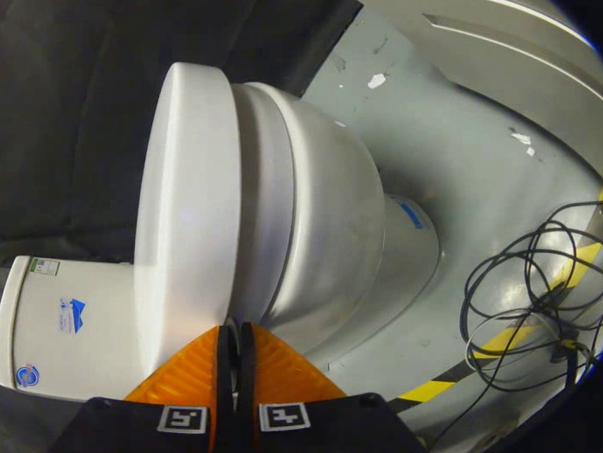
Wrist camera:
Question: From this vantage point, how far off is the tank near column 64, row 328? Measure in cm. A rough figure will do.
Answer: 34

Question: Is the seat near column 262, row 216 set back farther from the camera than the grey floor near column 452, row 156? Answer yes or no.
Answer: no

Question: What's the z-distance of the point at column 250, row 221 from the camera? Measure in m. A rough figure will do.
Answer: 0.14

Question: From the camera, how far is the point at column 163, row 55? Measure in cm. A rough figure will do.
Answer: 70

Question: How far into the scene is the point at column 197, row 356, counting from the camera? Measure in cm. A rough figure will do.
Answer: 11

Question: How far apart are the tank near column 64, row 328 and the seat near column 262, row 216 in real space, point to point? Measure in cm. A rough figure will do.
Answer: 50

